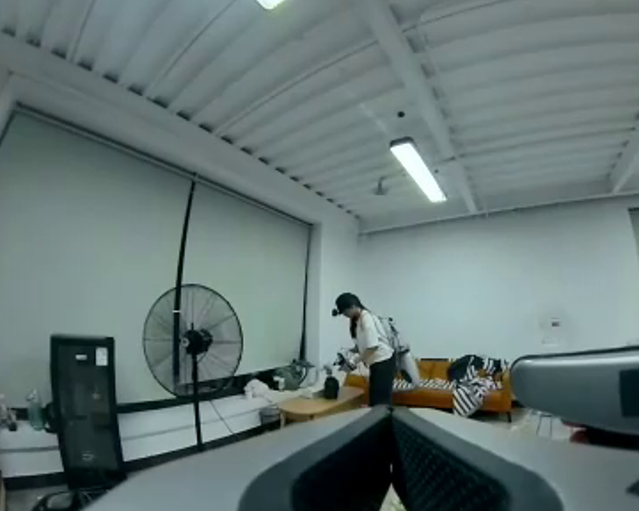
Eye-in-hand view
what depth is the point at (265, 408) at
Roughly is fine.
2.5 m
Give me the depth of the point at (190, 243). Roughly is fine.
2.5 m
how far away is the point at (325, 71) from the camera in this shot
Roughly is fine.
1.7 m
